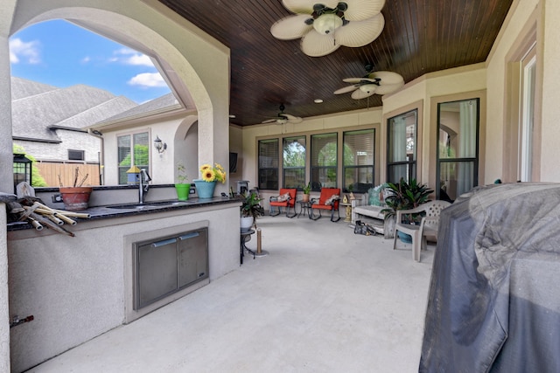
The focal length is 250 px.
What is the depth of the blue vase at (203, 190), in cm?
324.2
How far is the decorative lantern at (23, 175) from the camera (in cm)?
192.3
